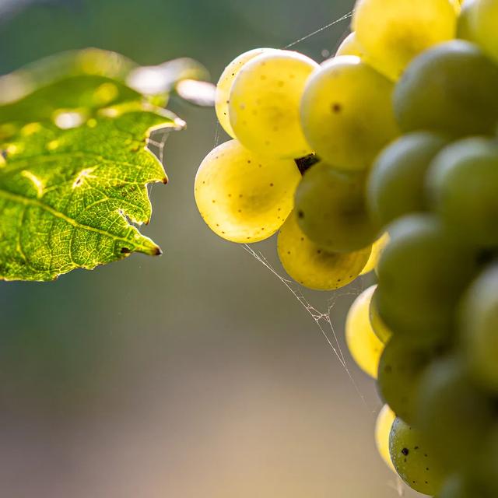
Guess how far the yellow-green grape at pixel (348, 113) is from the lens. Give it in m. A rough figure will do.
about 0.13 metres
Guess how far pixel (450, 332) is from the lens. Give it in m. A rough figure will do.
about 0.11 metres
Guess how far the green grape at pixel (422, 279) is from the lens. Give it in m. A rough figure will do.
about 0.11 metres
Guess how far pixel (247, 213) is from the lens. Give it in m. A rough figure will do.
about 0.15 metres
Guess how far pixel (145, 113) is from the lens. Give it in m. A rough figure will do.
about 0.13 metres
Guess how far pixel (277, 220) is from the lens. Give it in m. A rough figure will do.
about 0.16 metres
